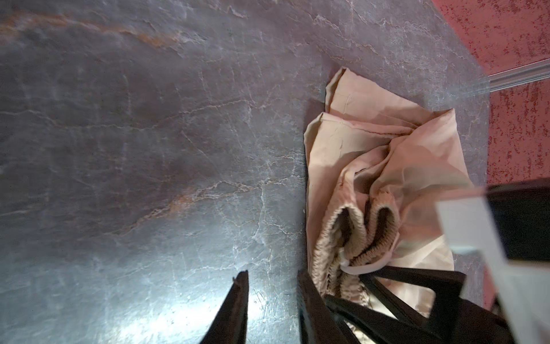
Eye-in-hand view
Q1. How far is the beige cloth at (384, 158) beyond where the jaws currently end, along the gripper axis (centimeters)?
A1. Roughly 13.6 centimeters.

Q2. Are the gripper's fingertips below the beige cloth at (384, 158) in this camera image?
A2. Yes.

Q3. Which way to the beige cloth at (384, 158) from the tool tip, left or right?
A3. Right for the beige cloth at (384, 158).

